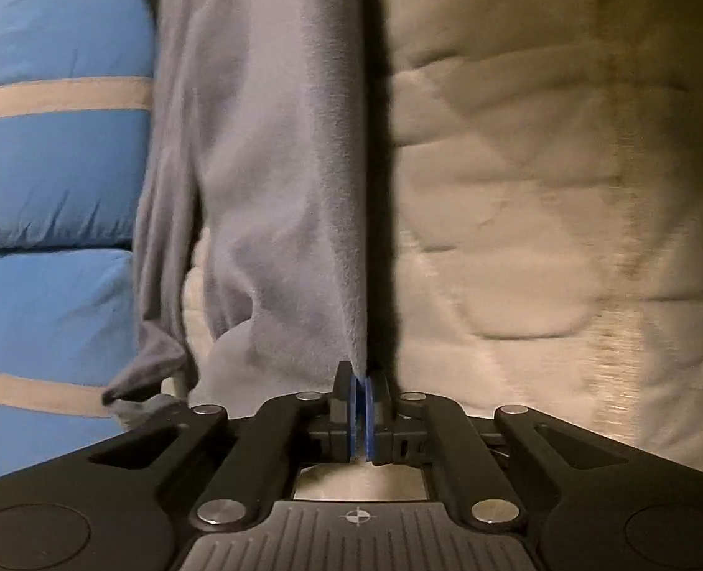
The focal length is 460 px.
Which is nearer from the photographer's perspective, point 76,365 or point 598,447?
point 598,447

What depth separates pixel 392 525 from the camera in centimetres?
6.2

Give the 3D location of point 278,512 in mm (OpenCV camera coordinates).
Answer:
(-11, 34, 64)

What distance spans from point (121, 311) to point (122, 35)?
34.5 centimetres

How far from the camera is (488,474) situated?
72mm

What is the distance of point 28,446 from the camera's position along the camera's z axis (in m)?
0.478

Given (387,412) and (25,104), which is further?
(25,104)

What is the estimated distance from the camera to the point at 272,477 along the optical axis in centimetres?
7.3

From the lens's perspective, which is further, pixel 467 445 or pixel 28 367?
pixel 28 367

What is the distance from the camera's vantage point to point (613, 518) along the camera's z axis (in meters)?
0.056

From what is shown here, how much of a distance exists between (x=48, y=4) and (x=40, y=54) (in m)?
0.071

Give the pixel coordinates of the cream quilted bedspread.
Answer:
(578, 129)

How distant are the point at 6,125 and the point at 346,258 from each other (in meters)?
0.542

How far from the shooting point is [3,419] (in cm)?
46.8

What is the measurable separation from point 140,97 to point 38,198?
0.180 meters

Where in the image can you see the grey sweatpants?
(260, 110)

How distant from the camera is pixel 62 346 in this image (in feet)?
1.622

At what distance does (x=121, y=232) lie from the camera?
0.529 metres

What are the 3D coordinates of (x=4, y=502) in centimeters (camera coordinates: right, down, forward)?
(-5.6, 3.6, 5.3)
